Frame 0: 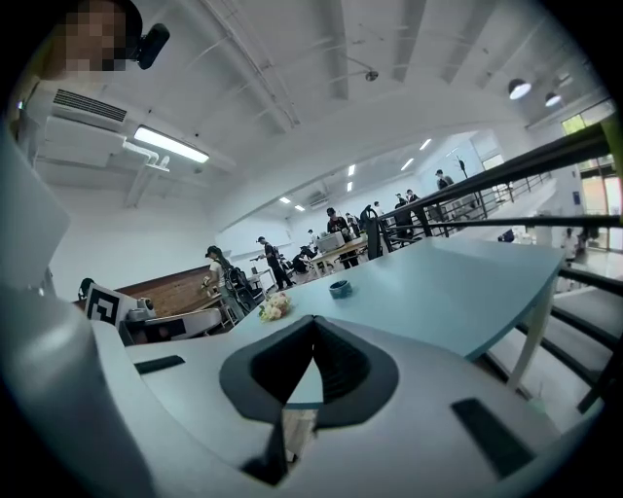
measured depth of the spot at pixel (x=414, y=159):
13.9 feet
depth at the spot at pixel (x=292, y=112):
7.2 feet
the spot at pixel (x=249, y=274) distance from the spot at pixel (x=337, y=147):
13.4 feet
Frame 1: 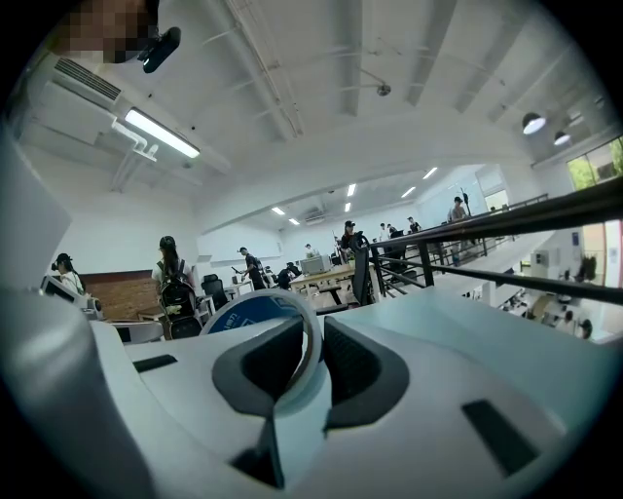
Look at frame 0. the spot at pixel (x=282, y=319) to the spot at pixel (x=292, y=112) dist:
10.6 feet
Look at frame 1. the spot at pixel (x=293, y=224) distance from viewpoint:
17.5 feet
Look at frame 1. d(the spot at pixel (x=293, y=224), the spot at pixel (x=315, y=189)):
9.7 feet
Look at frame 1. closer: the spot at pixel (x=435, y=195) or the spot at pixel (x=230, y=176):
the spot at pixel (x=230, y=176)
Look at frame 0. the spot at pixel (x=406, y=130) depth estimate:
7.1 feet
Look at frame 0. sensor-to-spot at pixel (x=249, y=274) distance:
14.0 feet
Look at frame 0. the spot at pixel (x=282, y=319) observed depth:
1.8 feet
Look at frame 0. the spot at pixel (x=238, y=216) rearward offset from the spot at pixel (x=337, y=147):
2.0 feet
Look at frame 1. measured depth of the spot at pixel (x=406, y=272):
8.3 feet
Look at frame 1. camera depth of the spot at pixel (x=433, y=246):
8.0 feet
